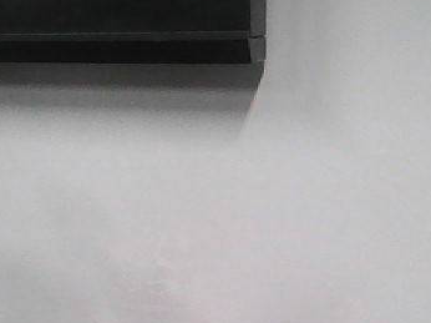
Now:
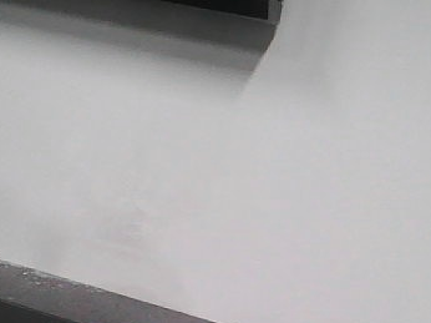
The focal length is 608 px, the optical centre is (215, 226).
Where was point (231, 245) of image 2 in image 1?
[261, 289]
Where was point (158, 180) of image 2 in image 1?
[174, 236]
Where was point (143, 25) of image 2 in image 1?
[127, 84]
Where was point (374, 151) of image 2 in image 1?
[393, 172]
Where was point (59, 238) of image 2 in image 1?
[87, 308]
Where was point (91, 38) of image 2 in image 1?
[77, 106]
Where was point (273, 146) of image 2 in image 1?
[285, 184]
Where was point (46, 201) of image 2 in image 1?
[67, 274]
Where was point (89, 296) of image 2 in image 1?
out of view
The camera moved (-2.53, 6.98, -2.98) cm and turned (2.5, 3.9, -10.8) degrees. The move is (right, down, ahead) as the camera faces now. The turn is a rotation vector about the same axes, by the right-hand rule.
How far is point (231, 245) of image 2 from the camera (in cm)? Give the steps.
In image 1: (261, 289)
Lens distortion: small
Corrected for the turn = (261, 289) rotated by (-2.5, -3.9, 10.8) degrees = (205, 319)
Shift in y = 319 - 245 = 74 px
Pixels from centre = 319 - 226 = 93 px
Depth = (focal length * move down - pixels from centre * move ahead) / shift = (608 * 6.98 - 93 * (-2.98)) / 74 = (4243.84 - (-277.14)) / 74 = 4520.98 / 74 = 61.1 cm
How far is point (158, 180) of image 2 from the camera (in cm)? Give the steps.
In image 1: (174, 236)
Lens distortion: small
Corrected for the turn = (174, 236) rotated by (-2.5, -3.9, 10.8) degrees = (129, 251)
Shift in y = 251 - 180 = 71 px
Pixels from centre = 251 - 226 = 25 px
Depth = (focal length * move down - pixels from centre * move ahead) / shift = (608 * 6.98 - 25 * (-2.98)) / 71 = (4243.84 - (-74.5)) / 71 = 4318.34 / 71 = 60.8 cm
